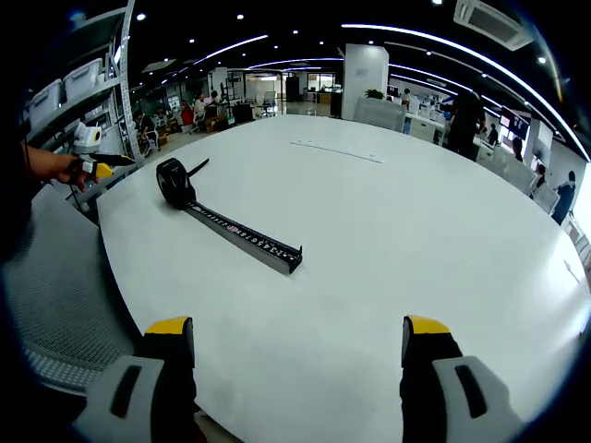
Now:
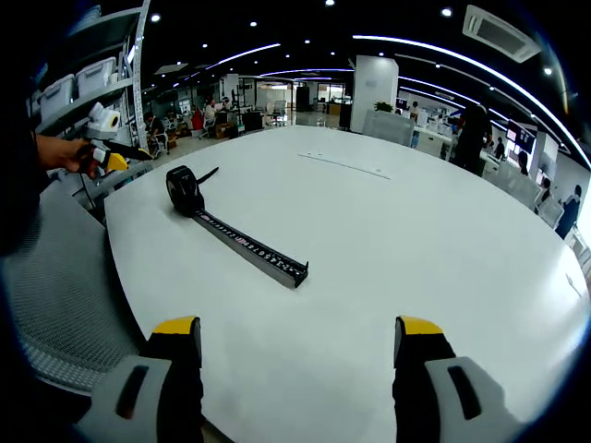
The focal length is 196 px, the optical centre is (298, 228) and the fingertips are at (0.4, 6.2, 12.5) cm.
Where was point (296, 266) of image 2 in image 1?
[290, 252]
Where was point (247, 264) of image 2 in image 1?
[240, 253]
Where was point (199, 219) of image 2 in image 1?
[191, 210]
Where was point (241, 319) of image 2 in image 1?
[236, 311]
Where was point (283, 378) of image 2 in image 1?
[282, 371]
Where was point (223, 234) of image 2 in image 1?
[215, 224]
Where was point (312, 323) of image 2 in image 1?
[309, 311]
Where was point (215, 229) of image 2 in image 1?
[207, 219]
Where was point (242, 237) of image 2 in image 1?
[234, 225]
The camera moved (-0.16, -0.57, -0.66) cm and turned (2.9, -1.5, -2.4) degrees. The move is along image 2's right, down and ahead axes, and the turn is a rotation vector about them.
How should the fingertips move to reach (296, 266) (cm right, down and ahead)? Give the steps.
Same point in image 1: (290, 252)
Lens distortion: small
Without the rotation = (290, 252) rotated by (-2.9, 1.5, 2.4) degrees = (294, 262)
Disparity in y = 262 - 266 = -4 px, too small to triangulate
Depth ≈ 22.1 cm
Right of the camera = (x - centre x) · depth / focal length = (296 - 298) · 22.1 / 196 = -0.2 cm
Down from the camera = (y - centre y) · depth / focal length = (266 - 228) · 22.1 / 196 = 4.3 cm
From the fingertips = (right, down, depth) - fingertips = (-0.2, 4.3, 22.1) - (0.4, 6.2, 12.5) = (-0.6, -1.9, 9.6) cm
Would closing now pinch that exact spot? no
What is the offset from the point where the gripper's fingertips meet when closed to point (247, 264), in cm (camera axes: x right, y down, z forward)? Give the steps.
Same point in image 1: (240, 253)
Lens distortion: small
Without the rotation = (240, 253) rotated by (-2.9, 1.5, 2.4) degrees = (244, 261)
Disparity in x = 244 - 247 = -3 px, too small to triangulate
Depth ≈ 24.0 cm
Right of the camera ≈ -6.6 cm
Down from the camera ≈ 4.6 cm
From the fingertips = (right, down, depth) - fingertips = (-6.6, 4.6, 24.0) - (0.4, 6.2, 12.5) = (-7.0, -1.6, 11.5) cm
Would closing now pinch that exact spot? no
